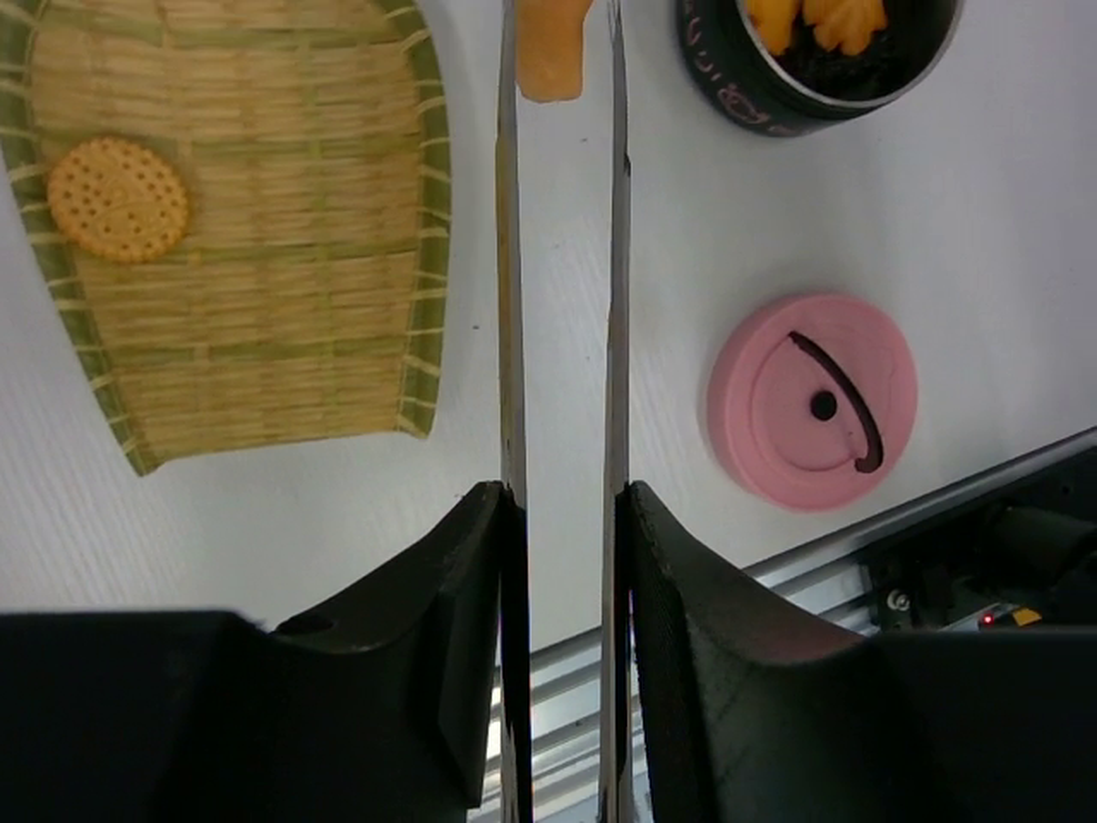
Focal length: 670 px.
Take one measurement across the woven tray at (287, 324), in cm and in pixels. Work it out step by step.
Physical span ≈ 16.0 cm
Edge pixels: (29, 236), (448, 236)
Span in the image = 448 − 29 = 419 px
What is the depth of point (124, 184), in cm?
26.6
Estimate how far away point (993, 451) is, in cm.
42.2
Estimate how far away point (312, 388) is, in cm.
29.9
